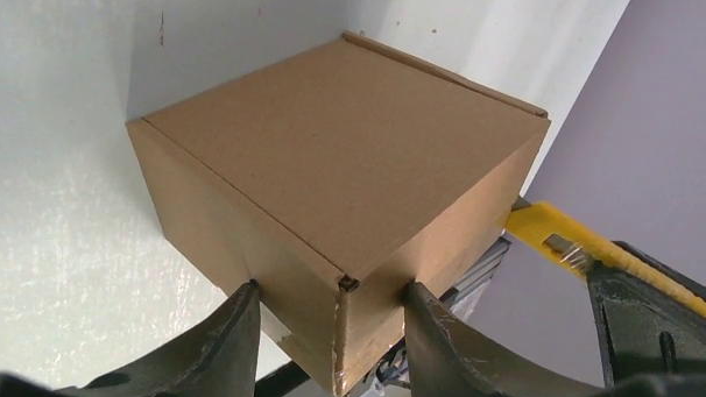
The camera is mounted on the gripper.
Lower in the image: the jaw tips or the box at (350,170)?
The jaw tips are lower in the image.
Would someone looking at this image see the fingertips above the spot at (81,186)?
No.
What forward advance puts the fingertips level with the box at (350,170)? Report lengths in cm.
Estimated 1.9 cm.
